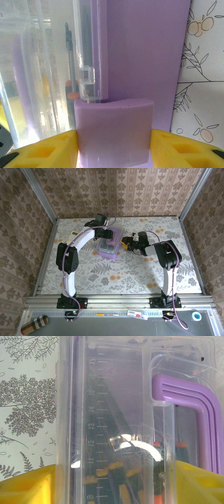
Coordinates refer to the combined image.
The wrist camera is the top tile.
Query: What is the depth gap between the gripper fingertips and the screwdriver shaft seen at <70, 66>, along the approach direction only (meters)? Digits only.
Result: 0.018
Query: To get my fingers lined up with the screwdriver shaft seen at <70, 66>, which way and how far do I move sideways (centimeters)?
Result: left by 3.0
